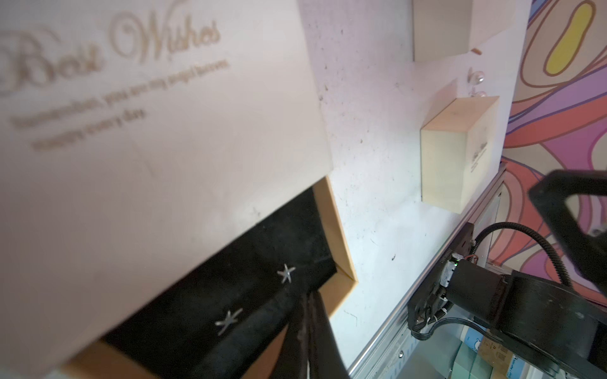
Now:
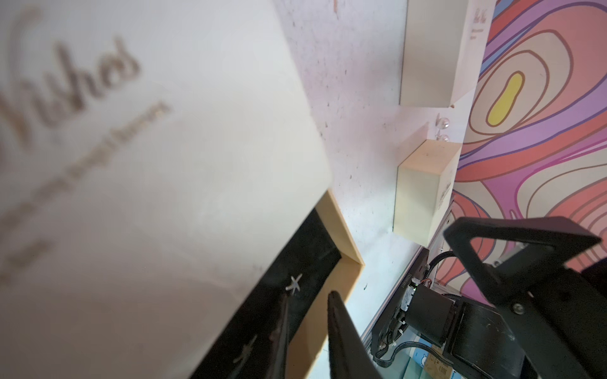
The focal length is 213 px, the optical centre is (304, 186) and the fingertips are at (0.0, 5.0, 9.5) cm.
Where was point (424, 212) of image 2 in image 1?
[454, 176]
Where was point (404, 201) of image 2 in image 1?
[431, 167]
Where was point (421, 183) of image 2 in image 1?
[447, 144]
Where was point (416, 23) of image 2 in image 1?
out of view
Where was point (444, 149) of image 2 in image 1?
[476, 105]
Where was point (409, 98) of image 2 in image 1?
[423, 52]
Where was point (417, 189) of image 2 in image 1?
[443, 151]
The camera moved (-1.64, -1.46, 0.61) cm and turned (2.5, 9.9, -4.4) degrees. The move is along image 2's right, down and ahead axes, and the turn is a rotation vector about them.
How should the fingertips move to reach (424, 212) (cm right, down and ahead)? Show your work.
Match in image 1: (454, 176)
Lens distortion: small
With the camera's turn undone = (454, 176) rotated by (-2.5, -9.9, 4.4) degrees = (404, 195)
Shift in x = 404 - 424 = -20 px
Pixels from centre = 404 - 304 = 100 px
Depth = (focal length * move right - pixels from centre * move ahead) / shift = (213 * (-1.64) - 100 * 0.61) / (-20) = (-349.32 - 61) / (-20) = -410.32 / (-20) = 20.5 cm
Right of the camera ≈ 11.6 cm
Down from the camera ≈ 2.3 cm
Offset = (right, down, depth) - fingertips = (11.6, 2.3, 20.5) - (0.0, 5.0, 9.5) = (11.6, -2.7, 11.0) cm
Would closing now pinch that exact spot? no
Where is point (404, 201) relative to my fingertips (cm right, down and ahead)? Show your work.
Match in image 1: (431, 167)
Lens distortion: small
With the camera's turn undone = (431, 167) rotated by (-2.5, -9.9, 4.4) degrees = (386, 185)
Shift in x = 386 - 404 = -18 px
Pixels from centre = 386 - 304 = 82 px
Depth = (focal length * move right - pixels from centre * move ahead) / shift = (213 * (-1.64) - 82 * 0.61) / (-18) = (-349.32 - 50.02) / (-18) = -399.34 / (-18) = 22.2 cm
Right of the camera = (x - centre x) * depth / focal length = (404 - 304) * 22.2 / 213 = 10.4 cm
Down from the camera = (y - centre y) * depth / focal length = (201 - 186) * 22.2 / 213 = 1.6 cm
Offset = (right, down, depth) - fingertips = (10.4, 1.6, 22.2) - (0.0, 5.0, 9.5) = (10.4, -3.4, 12.7) cm
Would closing now pinch that exact spot? no
